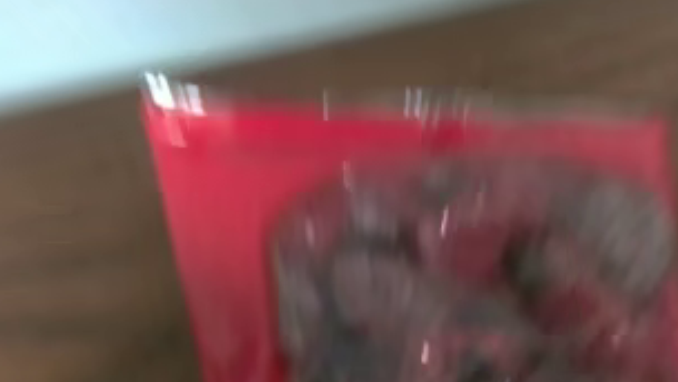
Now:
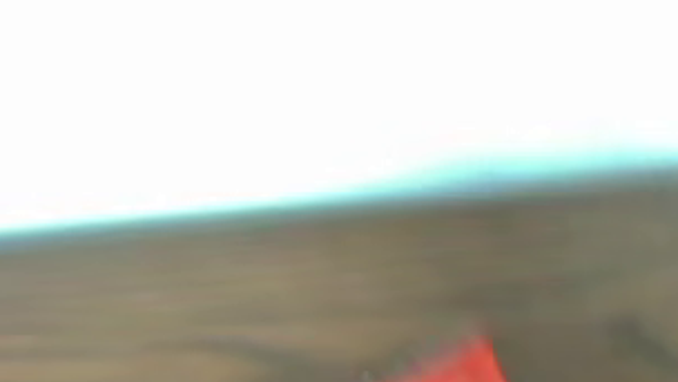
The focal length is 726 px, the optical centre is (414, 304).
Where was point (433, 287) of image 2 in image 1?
hidden
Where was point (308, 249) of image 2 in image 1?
hidden
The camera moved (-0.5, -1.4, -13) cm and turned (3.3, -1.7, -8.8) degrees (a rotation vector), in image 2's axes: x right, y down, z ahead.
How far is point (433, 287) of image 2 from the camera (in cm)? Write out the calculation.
In image 1: hidden, so can't triangulate
Depth ≈ 29.5 cm
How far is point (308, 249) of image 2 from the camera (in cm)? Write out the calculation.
In image 1: hidden, so can't triangulate
Depth ≈ 29.6 cm
